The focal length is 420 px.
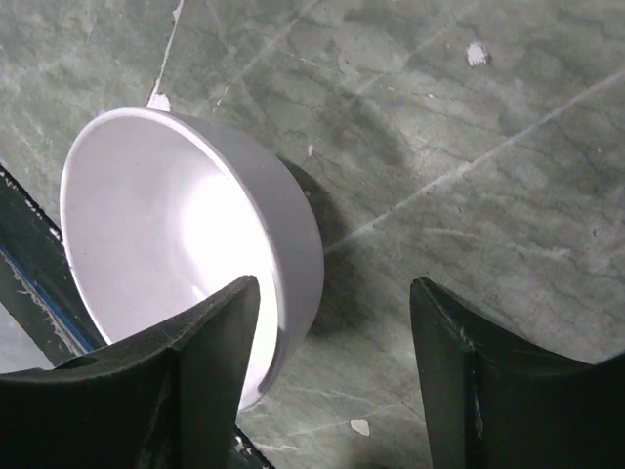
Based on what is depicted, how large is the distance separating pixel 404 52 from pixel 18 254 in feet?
1.041

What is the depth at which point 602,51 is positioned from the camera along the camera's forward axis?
10.5cm

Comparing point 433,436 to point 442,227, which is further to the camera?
point 442,227

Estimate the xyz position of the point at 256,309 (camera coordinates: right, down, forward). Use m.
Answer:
(-0.019, 0.026, 0.150)

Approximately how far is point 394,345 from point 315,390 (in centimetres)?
5.3

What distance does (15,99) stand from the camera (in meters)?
0.274

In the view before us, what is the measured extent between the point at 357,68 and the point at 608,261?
10.1 cm

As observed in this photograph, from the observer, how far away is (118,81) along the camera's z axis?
0.216 metres

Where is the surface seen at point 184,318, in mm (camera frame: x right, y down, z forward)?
(-31, 20, 106)

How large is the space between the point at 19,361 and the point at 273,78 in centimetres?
36.8

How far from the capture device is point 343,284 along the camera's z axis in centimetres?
17.5

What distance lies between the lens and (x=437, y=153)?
13.8cm

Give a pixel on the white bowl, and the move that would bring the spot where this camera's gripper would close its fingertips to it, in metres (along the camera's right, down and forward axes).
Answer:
[163,245], offset (-0.076, -0.013, 0.053)

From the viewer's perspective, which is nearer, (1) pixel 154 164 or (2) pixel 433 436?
(2) pixel 433 436

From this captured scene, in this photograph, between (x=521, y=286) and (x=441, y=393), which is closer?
(x=441, y=393)

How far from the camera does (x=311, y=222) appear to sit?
5.77 inches

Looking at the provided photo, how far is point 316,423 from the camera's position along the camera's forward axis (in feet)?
0.682

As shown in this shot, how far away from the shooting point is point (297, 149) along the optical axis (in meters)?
0.168
